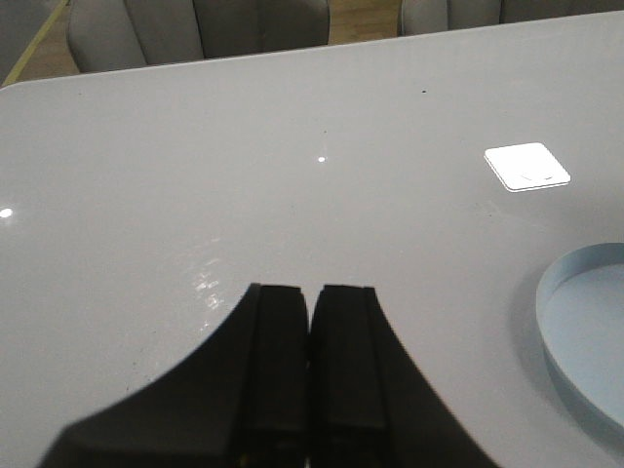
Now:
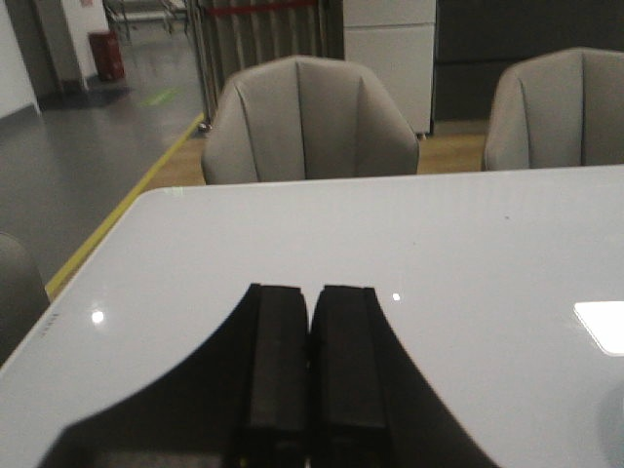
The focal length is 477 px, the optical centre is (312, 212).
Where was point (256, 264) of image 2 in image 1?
[148, 173]
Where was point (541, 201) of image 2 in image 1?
[460, 68]
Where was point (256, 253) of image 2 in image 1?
[147, 158]
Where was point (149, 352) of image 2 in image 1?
[25, 298]
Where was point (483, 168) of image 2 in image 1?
[399, 28]
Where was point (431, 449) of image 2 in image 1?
on the gripper
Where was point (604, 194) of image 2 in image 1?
[523, 55]
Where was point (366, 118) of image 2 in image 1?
out of view
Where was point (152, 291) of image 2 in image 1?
[21, 219]
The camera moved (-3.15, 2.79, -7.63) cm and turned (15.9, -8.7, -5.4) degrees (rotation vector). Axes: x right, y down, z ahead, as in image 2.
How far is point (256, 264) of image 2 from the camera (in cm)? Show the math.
Match in image 1: (148, 173)
Lens distortion: small
Without the rotation = (148, 173) rotated by (-15.9, 8.7, 5.4) degrees = (222, 294)
Shift in x = 222 - 256 = -34 px
Pixels from centre = 222 - 312 = -90 px
Depth = (focal length * move right - pixels from centre * move ahead) / shift = (477 * (-3.15) - (-90) * (-7.63)) / (-34) = (-1502.55 - 686.7) / (-34) = -2189.25 / (-34) = 64.4 cm
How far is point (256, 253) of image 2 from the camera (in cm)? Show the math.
Match in image 1: (147, 158)
Lens distortion: small
Without the rotation = (147, 158) rotated by (-15.9, 8.7, 5.4) degrees = (224, 279)
Shift in x = 224 - 256 = -32 px
Pixels from centre = 224 - 312 = -88 px
Depth = (focal length * move right - pixels from centre * move ahead) / shift = (477 * (-3.15) - (-88) * (-7.63)) / (-32) = (-1502.55 - 671.44) / (-32) = -2173.99 / (-32) = 67.9 cm
